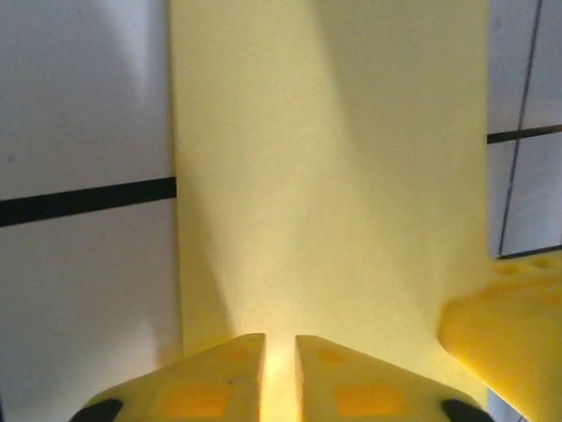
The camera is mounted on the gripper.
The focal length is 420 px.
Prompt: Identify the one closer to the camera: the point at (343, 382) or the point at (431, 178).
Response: point at (343, 382)

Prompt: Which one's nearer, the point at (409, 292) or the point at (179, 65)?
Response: point at (179, 65)

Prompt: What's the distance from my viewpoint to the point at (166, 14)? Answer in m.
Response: 0.070

